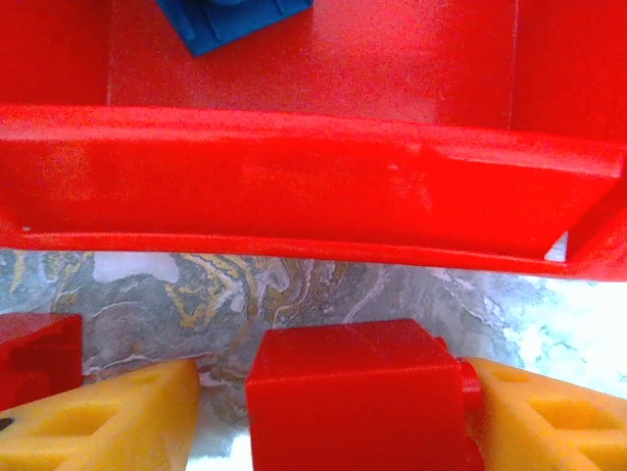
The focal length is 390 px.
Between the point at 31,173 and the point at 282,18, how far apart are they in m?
0.06

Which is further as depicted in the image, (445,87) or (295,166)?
(445,87)

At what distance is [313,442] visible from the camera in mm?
67

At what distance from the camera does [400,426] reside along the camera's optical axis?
0.222 ft

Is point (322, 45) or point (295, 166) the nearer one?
point (295, 166)

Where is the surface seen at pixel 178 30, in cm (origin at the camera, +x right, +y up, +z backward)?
(-2.9, 4.3, -7.9)

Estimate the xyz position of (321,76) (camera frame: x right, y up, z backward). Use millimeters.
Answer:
(1, 39, -93)

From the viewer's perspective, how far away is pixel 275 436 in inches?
2.65

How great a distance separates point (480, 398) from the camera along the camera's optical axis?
7.7 cm

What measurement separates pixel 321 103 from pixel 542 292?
0.07m

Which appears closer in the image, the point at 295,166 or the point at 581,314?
the point at 295,166

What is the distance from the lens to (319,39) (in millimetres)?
93

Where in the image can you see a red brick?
(358,392)

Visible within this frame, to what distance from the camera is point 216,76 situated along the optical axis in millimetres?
93

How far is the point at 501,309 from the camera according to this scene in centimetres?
9.9

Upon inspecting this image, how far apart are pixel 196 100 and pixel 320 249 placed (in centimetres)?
5.5

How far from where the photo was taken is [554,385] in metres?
0.07

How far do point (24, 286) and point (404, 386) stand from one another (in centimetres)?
9.5
